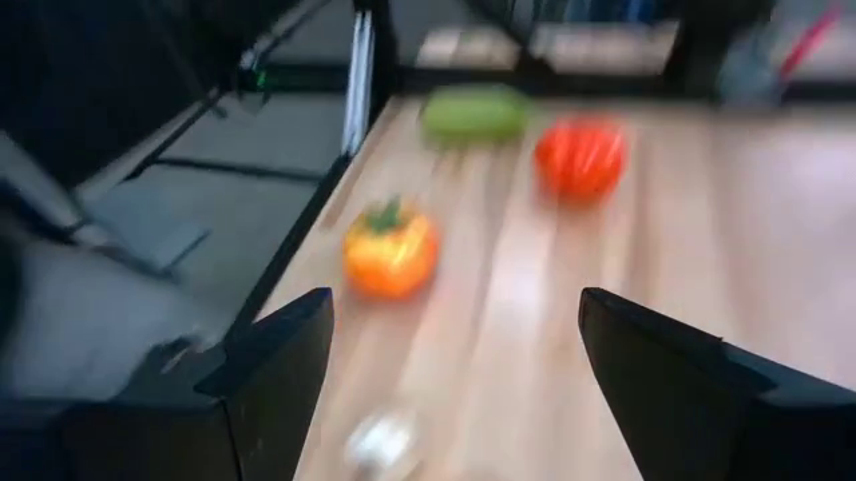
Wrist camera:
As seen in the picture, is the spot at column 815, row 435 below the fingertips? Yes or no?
Yes.

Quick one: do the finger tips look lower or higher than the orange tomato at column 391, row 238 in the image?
In the image, the finger tips appear lower than the orange tomato at column 391, row 238.

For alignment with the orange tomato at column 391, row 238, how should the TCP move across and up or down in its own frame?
Shift 1.5 inches to the left and 2.4 inches down.

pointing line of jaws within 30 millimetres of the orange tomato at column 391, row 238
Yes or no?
No.

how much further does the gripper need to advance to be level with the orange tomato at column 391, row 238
8.5 inches along the approach axis.

